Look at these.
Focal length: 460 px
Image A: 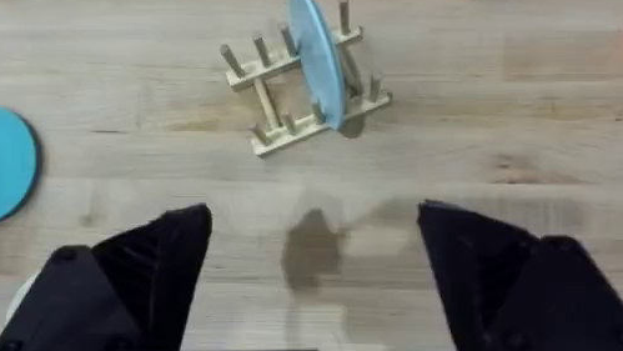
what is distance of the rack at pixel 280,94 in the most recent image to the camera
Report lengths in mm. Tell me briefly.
420 millimeters.
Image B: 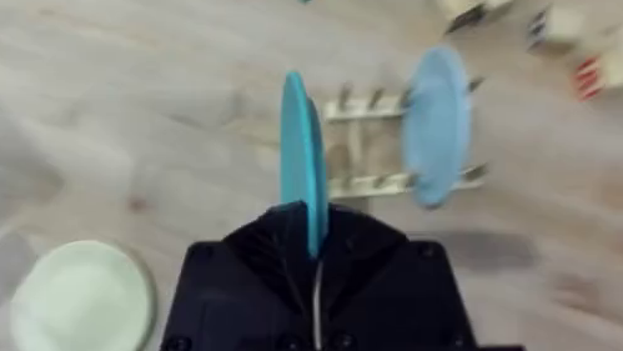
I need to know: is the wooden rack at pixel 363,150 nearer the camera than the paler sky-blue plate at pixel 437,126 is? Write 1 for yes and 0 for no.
0
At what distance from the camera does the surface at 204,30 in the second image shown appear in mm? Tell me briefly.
427 millimeters.
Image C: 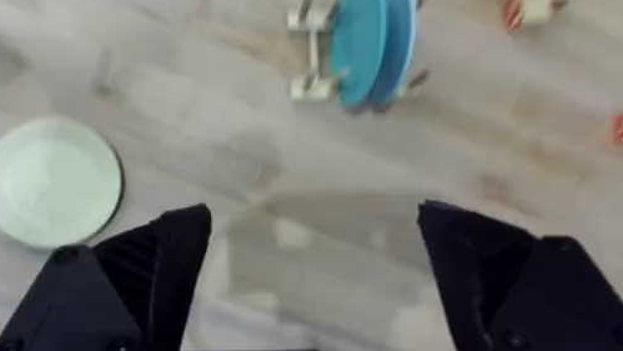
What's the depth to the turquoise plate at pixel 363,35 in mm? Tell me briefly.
Looks like 385 millimeters.
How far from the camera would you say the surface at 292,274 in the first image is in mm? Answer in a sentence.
It's 396 millimeters away.
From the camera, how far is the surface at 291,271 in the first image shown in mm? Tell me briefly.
About 397 millimeters.
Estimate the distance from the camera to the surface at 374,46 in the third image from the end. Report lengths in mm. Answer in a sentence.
It's 420 millimeters away.
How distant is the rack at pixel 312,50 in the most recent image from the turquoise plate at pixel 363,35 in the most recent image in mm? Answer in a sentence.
The distance is about 67 millimeters.
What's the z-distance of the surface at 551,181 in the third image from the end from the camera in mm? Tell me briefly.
Depth: 388 millimeters.
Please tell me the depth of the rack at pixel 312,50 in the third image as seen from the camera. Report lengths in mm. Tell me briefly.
About 438 millimeters.
